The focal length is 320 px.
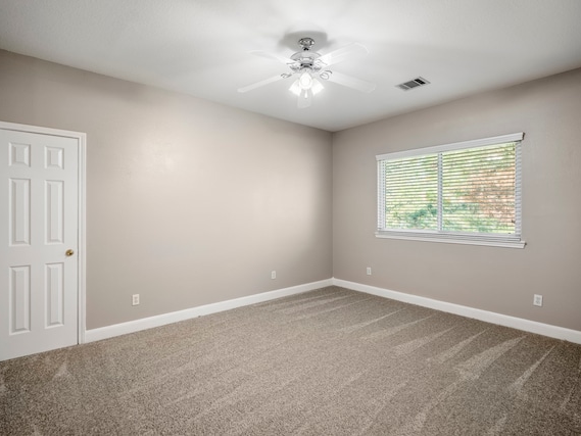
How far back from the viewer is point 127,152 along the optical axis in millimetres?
3521

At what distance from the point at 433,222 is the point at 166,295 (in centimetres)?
366

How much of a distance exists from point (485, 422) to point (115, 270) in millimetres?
3505

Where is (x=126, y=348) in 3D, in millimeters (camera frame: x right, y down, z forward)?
(-1613, 1281, 3124)

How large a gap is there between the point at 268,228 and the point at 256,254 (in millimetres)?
441

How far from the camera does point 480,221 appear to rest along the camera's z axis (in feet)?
13.3

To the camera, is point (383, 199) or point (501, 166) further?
point (383, 199)

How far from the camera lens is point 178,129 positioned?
154 inches

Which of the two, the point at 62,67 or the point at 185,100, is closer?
the point at 62,67

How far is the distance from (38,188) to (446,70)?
13.7 ft

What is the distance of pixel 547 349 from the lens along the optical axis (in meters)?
3.15

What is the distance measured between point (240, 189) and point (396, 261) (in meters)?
2.57

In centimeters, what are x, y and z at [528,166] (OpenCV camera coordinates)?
(265, -57, 364)

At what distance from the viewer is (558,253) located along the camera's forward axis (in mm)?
3448

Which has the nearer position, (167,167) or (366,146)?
(167,167)

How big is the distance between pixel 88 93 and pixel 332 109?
2.97 meters

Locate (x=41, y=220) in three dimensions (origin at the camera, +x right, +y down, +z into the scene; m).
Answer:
(-2.37, 0.02, 3.01)

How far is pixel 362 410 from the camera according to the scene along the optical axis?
2177 mm

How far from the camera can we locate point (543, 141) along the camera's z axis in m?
3.53

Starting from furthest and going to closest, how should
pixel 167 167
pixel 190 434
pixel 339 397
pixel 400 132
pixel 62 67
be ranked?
pixel 400 132
pixel 167 167
pixel 62 67
pixel 339 397
pixel 190 434

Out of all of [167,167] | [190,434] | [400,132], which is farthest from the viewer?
[400,132]

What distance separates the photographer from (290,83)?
3616 mm

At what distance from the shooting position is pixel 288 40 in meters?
2.74
